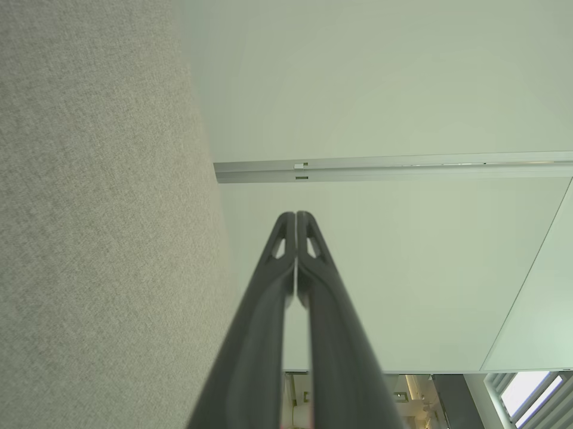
Checking the spot at pixel (501, 174) against the spot at pixel (134, 373), the one with less depth is the spot at pixel (134, 373).
Seen from the camera, the spot at pixel (42, 60) lies at a depth of 142 mm.
Taking depth into account, the spot at pixel (42, 60) and the spot at pixel (349, 141) are 600 mm apart.
The distance from the camera to the spot at pixel (274, 179) is 761 mm.
The 3D distance between the spot at pixel (501, 174) and the spot at pixel (390, 179) comes to 248 mm.
